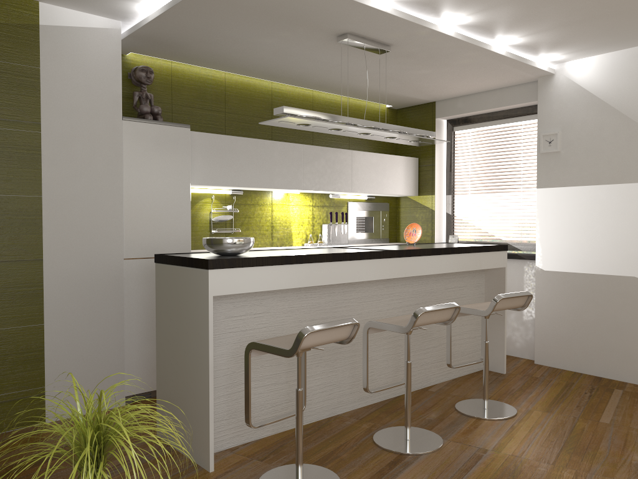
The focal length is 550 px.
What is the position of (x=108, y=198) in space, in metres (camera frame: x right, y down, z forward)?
(-1.48, -0.29, 3.89)

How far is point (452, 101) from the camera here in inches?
235

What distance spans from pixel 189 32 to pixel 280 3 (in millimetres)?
849

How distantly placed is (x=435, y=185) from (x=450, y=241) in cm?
65

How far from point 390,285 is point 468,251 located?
29.8 inches

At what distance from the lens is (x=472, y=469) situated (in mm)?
2968

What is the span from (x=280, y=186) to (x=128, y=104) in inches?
57.4

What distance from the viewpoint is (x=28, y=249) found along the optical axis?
356cm

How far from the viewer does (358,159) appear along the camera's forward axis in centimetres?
569

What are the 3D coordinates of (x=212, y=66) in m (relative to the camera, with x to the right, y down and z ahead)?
(-0.92, -1.49, 4.75)

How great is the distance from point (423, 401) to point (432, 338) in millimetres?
574

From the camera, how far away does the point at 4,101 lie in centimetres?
345

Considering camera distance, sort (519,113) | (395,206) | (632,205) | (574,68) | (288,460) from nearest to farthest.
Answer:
(288,460) → (632,205) → (574,68) → (519,113) → (395,206)

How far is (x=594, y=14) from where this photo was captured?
3792 mm

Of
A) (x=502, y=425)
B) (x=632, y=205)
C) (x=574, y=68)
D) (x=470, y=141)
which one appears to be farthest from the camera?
(x=470, y=141)

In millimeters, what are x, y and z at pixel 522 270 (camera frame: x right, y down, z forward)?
(1987, 301, 5396)

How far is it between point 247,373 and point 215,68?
3016 mm

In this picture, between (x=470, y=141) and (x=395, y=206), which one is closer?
(x=470, y=141)

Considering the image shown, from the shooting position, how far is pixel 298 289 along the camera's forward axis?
11.7ft

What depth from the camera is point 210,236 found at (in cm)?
496

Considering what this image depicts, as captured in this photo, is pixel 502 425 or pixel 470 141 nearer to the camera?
pixel 502 425

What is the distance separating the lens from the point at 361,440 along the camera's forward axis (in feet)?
11.0
